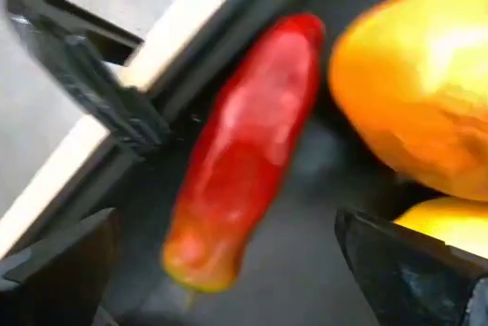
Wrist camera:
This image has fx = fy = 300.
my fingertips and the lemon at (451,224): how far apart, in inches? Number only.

2.8

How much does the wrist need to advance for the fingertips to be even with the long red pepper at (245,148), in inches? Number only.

0.9

